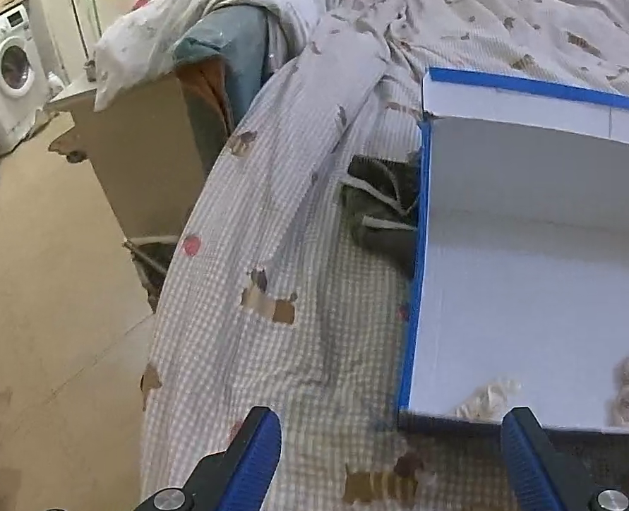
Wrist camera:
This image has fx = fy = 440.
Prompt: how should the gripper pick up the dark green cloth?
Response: Pinch a raised fold of the fabric and lift it slowly so it doesn't drag the sheet along.

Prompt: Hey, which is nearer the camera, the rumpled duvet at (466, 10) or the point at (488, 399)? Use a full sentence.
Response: Of the rumpled duvet at (466, 10) and the point at (488, 399), nearest the camera position is the point at (488, 399).

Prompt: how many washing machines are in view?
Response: There is one washing machine, at the upper left.

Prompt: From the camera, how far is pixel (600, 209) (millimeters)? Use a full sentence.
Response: The depth of pixel (600, 209) is 353 millimeters.

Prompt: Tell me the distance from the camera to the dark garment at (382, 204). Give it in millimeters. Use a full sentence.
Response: Measured from the camera, the dark garment at (382, 204) is 470 millimeters away.

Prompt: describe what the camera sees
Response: A gripper is over a bed with a dog-print checked sheet, with an open white box edged in blue, a dark green cloth beside it, and a washing machine in the background.

